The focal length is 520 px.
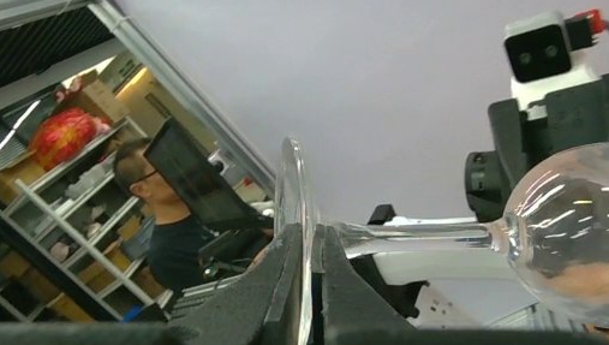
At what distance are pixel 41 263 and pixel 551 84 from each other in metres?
4.559

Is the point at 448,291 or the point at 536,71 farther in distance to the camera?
the point at 448,291

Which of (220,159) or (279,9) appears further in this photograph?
(220,159)

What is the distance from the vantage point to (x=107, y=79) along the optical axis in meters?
4.794

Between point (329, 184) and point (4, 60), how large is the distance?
4.323 meters

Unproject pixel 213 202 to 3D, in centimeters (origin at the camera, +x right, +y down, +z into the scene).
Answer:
(-15.1, 5.0, 87.5)

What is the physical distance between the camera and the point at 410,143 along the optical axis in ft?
2.775

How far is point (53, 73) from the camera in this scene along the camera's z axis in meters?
4.847

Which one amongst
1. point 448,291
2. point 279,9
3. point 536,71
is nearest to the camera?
point 536,71

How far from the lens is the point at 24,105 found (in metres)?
4.558

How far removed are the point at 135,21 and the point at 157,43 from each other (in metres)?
0.051

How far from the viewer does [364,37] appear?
785 mm

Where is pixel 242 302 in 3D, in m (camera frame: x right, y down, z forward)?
(-0.010, 0.022, 0.088)

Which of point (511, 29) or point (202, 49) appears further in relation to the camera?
point (202, 49)

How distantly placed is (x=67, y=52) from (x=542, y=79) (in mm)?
5510

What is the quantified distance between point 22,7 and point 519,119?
639 millimetres

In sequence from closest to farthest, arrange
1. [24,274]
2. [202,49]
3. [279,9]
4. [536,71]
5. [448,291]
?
[536,71] < [279,9] < [202,49] < [448,291] < [24,274]

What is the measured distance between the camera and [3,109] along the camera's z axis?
14.464ft

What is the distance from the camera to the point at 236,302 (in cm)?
8.9

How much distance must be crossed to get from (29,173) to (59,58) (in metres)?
1.396

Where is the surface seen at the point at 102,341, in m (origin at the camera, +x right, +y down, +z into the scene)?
(-0.013, 0.011, 0.034)

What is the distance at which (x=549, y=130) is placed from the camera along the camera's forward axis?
1.154 feet

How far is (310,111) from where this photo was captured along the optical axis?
2.831ft
